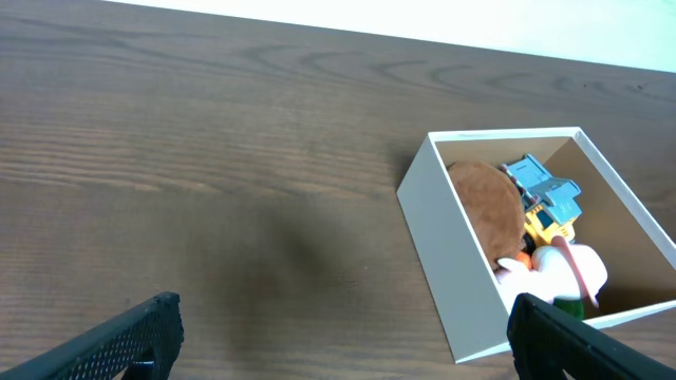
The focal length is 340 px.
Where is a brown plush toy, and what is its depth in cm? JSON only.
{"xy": [487, 190], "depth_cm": 32.0}
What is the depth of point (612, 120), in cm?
56.6
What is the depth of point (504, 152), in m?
0.366
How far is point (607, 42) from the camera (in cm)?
63.6
